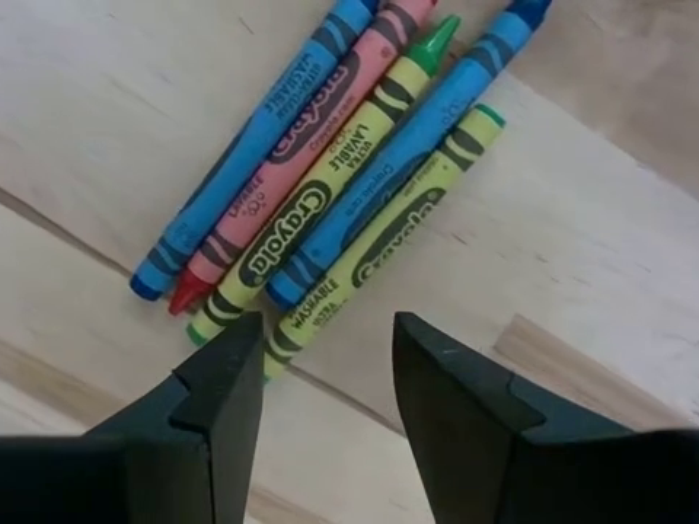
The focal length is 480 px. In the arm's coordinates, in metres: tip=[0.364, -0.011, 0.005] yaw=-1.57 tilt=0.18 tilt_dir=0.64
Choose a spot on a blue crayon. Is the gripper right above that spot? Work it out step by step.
Blue crayon: at (404, 153)
Going straight down, the gripper lands at: (339, 324)
Error right in the image ≈ 0.013 m
Error up in the image ≈ 0.042 m
Image right, in the arm's axes = (cos(yaw), sin(yaw)) = (cos(-1.57), sin(-1.57)) = (0.001, -1.000)
Image up, in the arm's axes = (-sin(yaw), cos(yaw)) = (1.000, 0.001)
Move = error right × image right + error up × image up = 0.013 × (0.001, -1.000) + 0.042 × (1.000, 0.001) = (0.042, -0.013) m
Target = tip + move = (0.364, -0.011) + (0.042, -0.013) = (0.406, -0.024) m
Distance to move = √(0.042² + (-0.013)²) = 0.044 m
Lined up (within 0.02 m)? 0.044 ≥ 0.02, so no
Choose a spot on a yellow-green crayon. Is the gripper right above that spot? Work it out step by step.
Yellow-green crayon: at (468, 140)
Going straight down, the gripper lands at: (339, 324)
Error right in the image ≈ 0.027 m
Error up in the image ≈ 0.045 m
Image right, in the arm's axes = (cos(yaw), sin(yaw)) = (cos(-1.57), sin(-1.57)) = (0.001, -1.000)
Image up, in the arm's axes = (-sin(yaw), cos(yaw)) = (1.000, 0.001)
Move = error right × image right + error up × image up = 0.027 × (0.001, -1.000) + 0.045 × (1.000, 0.001) = (0.045, -0.027) m
Target = tip + move = (0.364, -0.011) + (0.045, -0.027) = (0.409, -0.038) m
Distance to move = √(0.045² + (-0.027)²) = 0.052 m
Lined up (within 0.02 m)? 0.052 ≥ 0.02, so no
